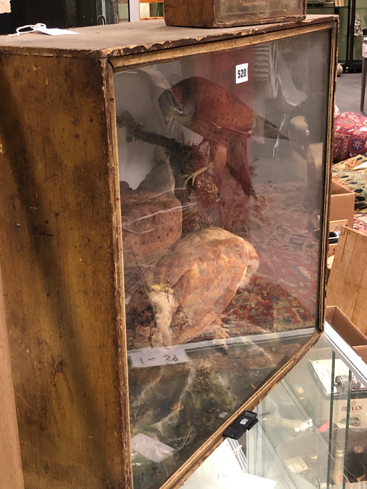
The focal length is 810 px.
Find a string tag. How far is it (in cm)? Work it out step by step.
Position in the image: (42, 30)
Edge pixels: (9, 34), (80, 32)
Apparent size = sqrt((80 - 9)^2 + (34 - 32)^2) = 71 px
Physical size ≈ 12.0 cm
Distance from the camera = focal length * physical size / apparent size = 810 * 12.0 / 71 = 136.9 cm
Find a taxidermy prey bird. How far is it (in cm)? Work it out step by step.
Position in the image: (217, 124)
Edge pixels: (176, 84), (252, 188)
Apparent size = sqrt((252 - 176)^2 + (188 - 84)^2) = 129 px
Physical size ≈ 22.9 cm
Distance from the camera = focal length * physical size / apparent size = 810 * 22.9 / 129 = 143.8 cm
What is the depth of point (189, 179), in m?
1.387
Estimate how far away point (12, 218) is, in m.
1.255
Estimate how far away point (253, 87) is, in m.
1.490
